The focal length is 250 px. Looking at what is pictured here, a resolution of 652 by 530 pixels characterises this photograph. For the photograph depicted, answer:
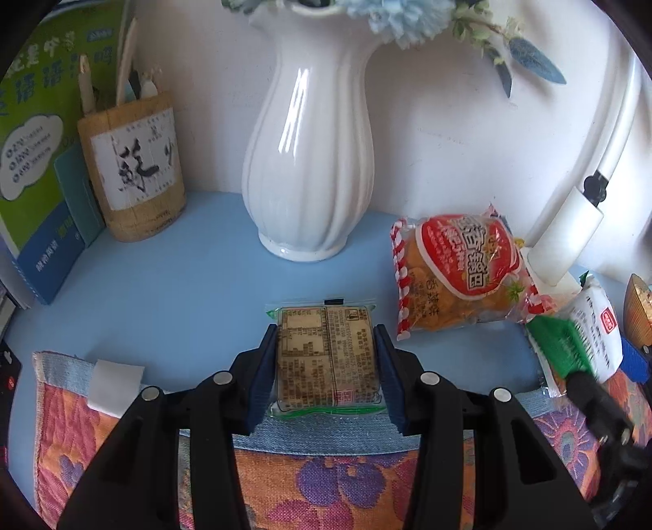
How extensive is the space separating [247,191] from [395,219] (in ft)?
0.515

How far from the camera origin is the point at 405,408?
0.066 metres

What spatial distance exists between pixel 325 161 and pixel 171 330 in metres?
0.139

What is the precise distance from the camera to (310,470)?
8.7 cm

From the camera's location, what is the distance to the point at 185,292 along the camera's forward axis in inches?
6.21

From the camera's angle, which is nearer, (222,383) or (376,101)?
(222,383)

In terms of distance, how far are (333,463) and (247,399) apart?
60 millimetres

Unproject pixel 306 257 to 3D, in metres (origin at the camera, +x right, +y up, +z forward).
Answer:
(-0.014, 0.008, 0.187)

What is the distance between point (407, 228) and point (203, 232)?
17.1 cm

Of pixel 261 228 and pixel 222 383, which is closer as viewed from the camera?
pixel 222 383

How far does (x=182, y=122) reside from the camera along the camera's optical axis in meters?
0.190

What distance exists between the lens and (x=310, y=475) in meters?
0.086

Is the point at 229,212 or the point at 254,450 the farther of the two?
the point at 229,212

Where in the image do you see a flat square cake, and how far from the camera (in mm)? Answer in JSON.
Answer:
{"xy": [326, 355], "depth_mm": 105}

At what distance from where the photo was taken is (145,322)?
13.5 cm

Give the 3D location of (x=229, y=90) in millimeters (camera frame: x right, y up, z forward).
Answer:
(-86, 159, 172)

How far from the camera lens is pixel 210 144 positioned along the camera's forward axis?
0.210 metres

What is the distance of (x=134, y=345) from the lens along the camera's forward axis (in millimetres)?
122
